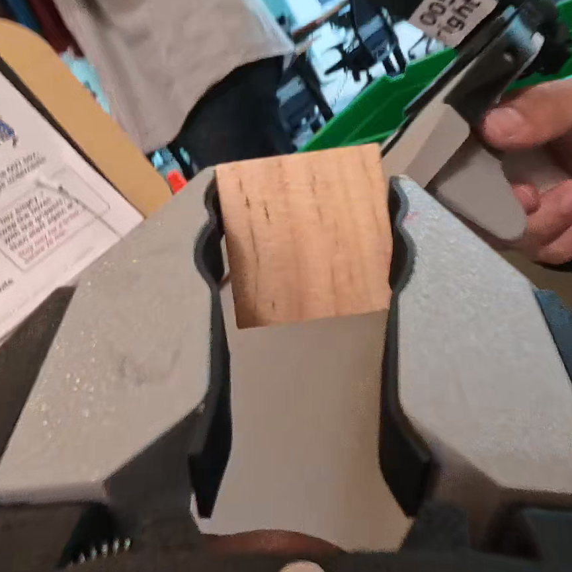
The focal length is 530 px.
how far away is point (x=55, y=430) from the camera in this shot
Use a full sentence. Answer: Measured from the camera, point (x=55, y=430) is 7.3 cm away.
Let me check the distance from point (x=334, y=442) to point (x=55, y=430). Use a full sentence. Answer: The distance of point (x=334, y=442) from point (x=55, y=430) is about 26.5 cm.
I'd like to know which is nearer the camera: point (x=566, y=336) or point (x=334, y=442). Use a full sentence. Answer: The nearer to the camera, of point (x=566, y=336) and point (x=334, y=442), is point (x=566, y=336).
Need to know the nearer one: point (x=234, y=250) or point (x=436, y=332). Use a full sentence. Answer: Point (x=234, y=250) and point (x=436, y=332) differ in depth, and the closer of them is point (x=436, y=332).
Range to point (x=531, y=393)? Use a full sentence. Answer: The camera sees point (x=531, y=393) at a depth of 7.5 cm.
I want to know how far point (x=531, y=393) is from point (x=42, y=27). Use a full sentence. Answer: A string stretched from point (x=531, y=393) to point (x=42, y=27) would measure 130.5 cm.
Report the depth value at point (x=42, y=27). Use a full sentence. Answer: Relative to the camera, point (x=42, y=27) sits at a depth of 110.8 cm.
